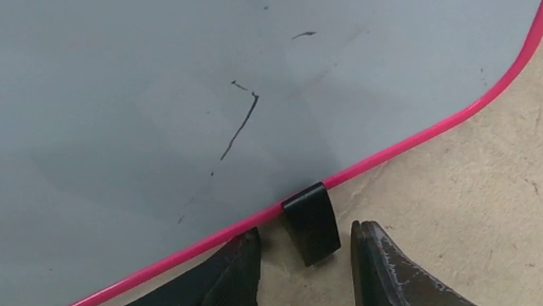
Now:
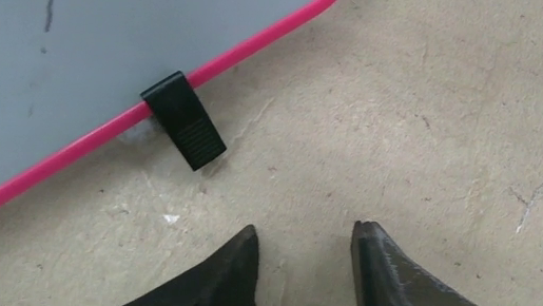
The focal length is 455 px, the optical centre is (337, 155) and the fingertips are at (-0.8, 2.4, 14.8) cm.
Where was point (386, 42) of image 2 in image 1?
[502, 103]
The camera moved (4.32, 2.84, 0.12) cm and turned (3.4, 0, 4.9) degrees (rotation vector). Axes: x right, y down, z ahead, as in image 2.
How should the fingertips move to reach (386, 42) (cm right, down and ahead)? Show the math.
Match in image 1: (502, 103)
Lens distortion: small
Corrected for the turn = (502, 103) rotated by (-3.4, 0, -4.9) degrees = (497, 116)
Shift in x = 497 − 386 = 111 px
Pixels from centre = 497 − 337 = 160 px
Depth = (focal length × move right − pixels from centre × move ahead) ÷ shift = (455 × 4.32 − 160 × 0.12) ÷ 111 = (1965.6 − 19.2) ÷ 111 = 1946.4 ÷ 111 = 17.5 cm
Right of the camera = (x − centre x) × depth ÷ focal length = (386 − 337) × 17.5 ÷ 455 = 1.9 cm
Down from the camera = (y − centre y) × depth ÷ focal length = (42 − 155) × 17.5 ÷ 455 = -4.3 cm
From the fingertips = (right, down, depth) − fingertips = (1.9, -4.3, 17.5) − (-0.8, 2.4, 14.8) = (2.7, -6.7, 2.7) cm
Between the fingers? no
